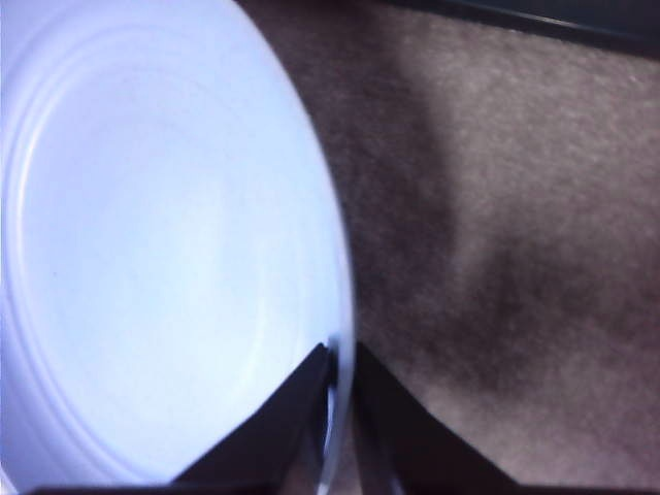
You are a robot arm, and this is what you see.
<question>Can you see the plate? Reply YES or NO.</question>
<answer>YES</answer>
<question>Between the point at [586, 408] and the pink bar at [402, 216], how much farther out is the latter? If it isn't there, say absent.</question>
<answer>absent</answer>
